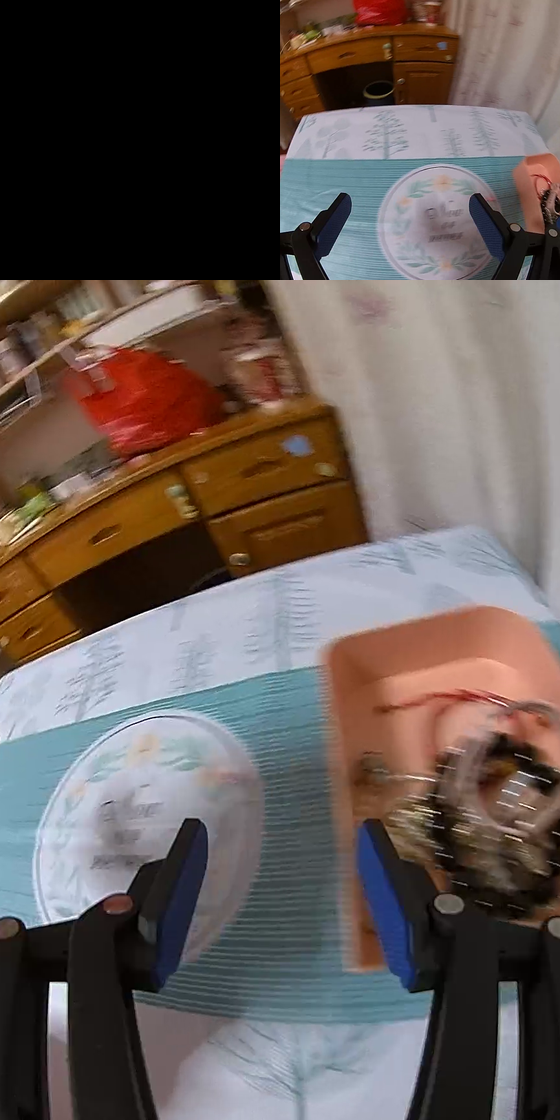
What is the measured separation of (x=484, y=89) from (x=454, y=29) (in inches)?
18.58

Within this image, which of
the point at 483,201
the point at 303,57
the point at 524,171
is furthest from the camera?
the point at 303,57

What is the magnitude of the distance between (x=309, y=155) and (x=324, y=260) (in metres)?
0.208

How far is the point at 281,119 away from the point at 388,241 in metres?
1.234

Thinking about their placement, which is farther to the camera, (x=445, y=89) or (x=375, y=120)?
(x=445, y=89)

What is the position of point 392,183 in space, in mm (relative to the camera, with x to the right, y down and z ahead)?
(-45, 70, 240)

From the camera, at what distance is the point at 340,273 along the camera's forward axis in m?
0.138

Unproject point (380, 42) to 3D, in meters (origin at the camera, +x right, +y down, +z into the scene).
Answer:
(-0.187, -0.503, 0.647)

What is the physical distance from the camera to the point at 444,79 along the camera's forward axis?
0.878m

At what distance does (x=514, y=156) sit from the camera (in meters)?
0.290

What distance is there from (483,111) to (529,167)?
7.04 inches

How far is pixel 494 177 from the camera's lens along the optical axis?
0.258 metres

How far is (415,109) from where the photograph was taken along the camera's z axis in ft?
1.144

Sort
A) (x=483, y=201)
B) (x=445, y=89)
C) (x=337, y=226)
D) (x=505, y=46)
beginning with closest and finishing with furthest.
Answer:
1. (x=337, y=226)
2. (x=483, y=201)
3. (x=505, y=46)
4. (x=445, y=89)

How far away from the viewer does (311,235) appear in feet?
0.174

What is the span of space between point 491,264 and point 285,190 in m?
0.398

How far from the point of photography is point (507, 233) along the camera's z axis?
62 millimetres

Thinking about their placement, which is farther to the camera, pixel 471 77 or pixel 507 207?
pixel 471 77

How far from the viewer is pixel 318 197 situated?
0.209 m

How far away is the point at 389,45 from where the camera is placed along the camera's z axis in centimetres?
66.4

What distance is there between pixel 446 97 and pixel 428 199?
862 millimetres

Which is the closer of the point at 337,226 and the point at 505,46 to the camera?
the point at 337,226

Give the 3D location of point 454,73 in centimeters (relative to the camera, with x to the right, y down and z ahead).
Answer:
(21.0, -39.6, 83.7)
